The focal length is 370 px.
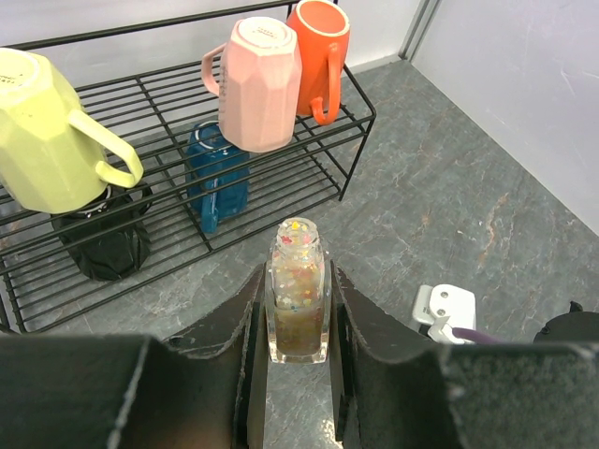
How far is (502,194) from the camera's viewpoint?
636 mm

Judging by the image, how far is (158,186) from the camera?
20.13 inches

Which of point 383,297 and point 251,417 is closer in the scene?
point 251,417

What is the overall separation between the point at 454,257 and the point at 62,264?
0.52 m

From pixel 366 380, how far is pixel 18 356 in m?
0.05

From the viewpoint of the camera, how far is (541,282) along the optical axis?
1.810ft

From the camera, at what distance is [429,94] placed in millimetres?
749

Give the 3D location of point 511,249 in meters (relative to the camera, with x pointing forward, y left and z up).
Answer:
(0.574, -0.326, -0.037)

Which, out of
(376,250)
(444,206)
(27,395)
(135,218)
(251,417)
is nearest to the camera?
(27,395)

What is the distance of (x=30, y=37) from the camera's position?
403 millimetres

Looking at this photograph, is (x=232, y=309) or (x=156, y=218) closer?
(x=232, y=309)

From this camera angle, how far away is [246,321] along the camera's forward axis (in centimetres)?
9.1

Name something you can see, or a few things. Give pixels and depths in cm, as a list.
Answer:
- black mug (103,238): 37.4 cm

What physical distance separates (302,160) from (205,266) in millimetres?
235

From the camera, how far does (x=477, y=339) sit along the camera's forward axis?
0.24 metres

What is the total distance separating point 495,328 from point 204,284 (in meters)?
0.39

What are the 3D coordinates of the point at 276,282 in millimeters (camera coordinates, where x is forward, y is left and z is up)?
(117, 9, -18)

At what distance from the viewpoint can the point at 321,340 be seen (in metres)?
0.12
